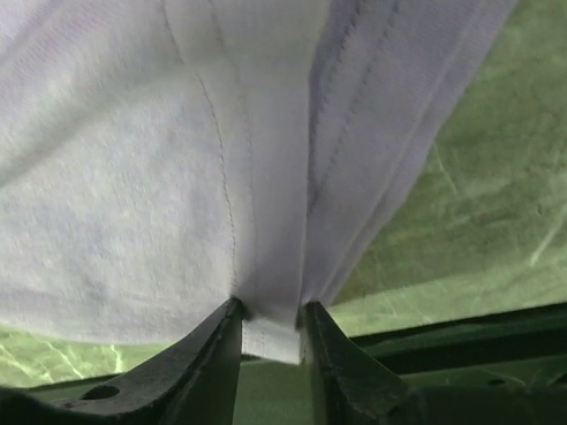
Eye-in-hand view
The lateral move that lines the hand up with the cloth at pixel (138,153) is 2.8 cm left.
